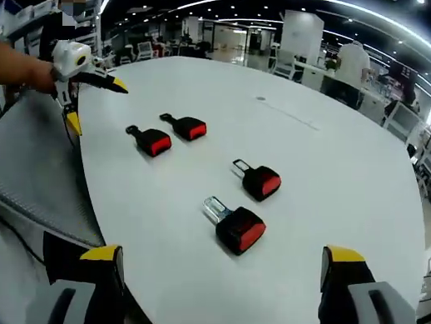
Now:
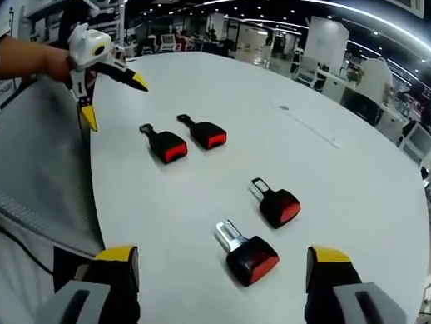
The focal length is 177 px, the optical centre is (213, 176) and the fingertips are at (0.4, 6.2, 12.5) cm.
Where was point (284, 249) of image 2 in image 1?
[269, 219]
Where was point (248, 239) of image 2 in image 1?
[233, 211]
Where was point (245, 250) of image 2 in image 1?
[231, 221]
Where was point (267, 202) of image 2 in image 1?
[248, 179]
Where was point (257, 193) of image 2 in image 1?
[239, 172]
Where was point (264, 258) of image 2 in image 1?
[250, 225]
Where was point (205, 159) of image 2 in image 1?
[188, 149]
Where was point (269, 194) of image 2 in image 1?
[250, 171]
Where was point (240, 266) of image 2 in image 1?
[229, 235]
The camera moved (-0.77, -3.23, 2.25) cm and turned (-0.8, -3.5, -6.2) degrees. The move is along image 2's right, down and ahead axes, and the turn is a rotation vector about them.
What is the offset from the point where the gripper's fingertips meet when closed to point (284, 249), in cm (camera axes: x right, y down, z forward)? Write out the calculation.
In image 1: (269, 219)
Lens distortion: too large to triangulate
Depth ≈ 21.8 cm
Right of the camera ≈ 9.9 cm
Down from the camera ≈ 10.3 cm
Offset = (right, down, depth) - fingertips = (9.9, 10.3, 21.8) - (0.4, 6.2, 12.5) = (9.5, 4.1, 9.3) cm
Between the fingers? no
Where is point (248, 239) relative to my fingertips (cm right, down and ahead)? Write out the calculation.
In image 1: (233, 211)
Lens distortion: too large to triangulate
Depth ≈ 22.1 cm
Right of the camera ≈ 4.6 cm
Down from the camera ≈ 8.4 cm
Offset = (right, down, depth) - fingertips = (4.6, 8.4, 22.1) - (0.4, 6.2, 12.5) = (4.2, 2.2, 9.6) cm
Between the fingers? no
